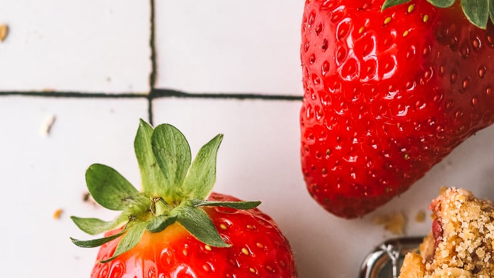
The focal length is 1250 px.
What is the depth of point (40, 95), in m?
0.255
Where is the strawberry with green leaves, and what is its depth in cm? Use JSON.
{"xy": [403, 56], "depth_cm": 21.7}
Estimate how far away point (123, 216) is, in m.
0.224
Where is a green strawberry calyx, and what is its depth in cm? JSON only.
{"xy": [157, 192], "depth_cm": 22.6}
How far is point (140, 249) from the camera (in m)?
0.223
